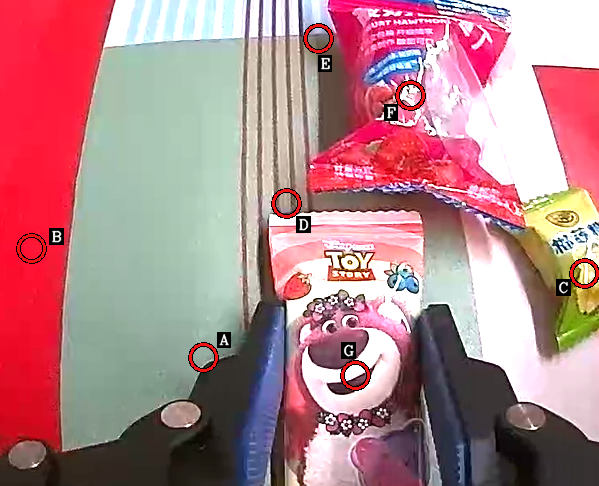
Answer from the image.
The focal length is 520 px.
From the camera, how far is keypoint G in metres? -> Around 0.117 metres.
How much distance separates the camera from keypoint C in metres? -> Somewhere near 0.121 metres.
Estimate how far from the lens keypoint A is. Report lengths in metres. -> It's roughly 0.130 metres from the lens.
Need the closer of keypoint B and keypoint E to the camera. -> Looks like keypoint B.
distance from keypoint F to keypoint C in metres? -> 0.065 metres or so.
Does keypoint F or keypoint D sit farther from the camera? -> I think keypoint D.
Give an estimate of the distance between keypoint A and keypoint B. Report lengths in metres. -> Close to 0.060 metres.
